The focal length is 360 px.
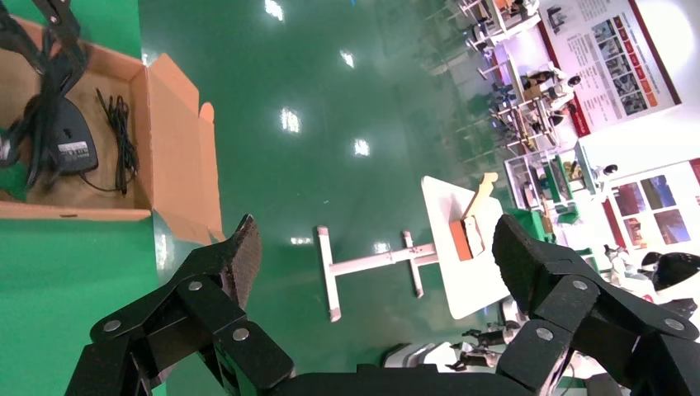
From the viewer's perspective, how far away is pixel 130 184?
55.7cm

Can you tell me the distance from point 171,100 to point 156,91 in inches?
1.51

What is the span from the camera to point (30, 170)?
0.456 meters

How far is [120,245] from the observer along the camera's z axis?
52.0cm

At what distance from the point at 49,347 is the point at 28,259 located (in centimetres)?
10.9

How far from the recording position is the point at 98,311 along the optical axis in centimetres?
47.7

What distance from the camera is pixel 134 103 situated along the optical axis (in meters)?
0.582

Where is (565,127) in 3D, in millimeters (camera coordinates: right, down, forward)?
(3187, -1119, 5359)

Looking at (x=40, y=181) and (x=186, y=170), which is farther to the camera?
(x=186, y=170)

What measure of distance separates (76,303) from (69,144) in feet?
0.698

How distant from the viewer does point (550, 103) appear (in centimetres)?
516.2

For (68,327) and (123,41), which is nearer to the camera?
(68,327)

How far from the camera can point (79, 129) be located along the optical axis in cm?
49.9

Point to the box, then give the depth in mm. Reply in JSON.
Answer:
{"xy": [177, 132], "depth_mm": 631}

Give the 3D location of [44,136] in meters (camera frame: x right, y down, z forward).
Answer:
(-0.406, -0.086, 0.469)

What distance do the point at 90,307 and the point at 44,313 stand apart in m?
0.048

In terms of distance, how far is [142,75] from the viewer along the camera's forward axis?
57.0 cm
